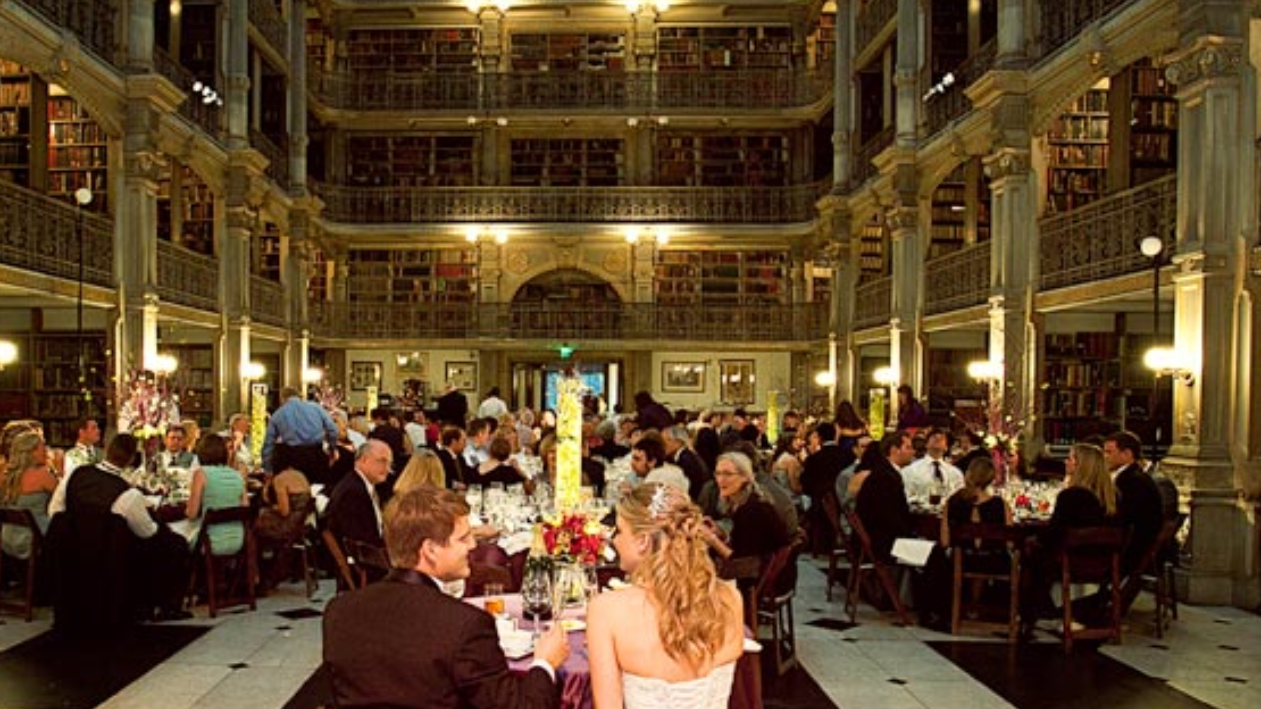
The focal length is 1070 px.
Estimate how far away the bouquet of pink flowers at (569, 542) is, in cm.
411.3
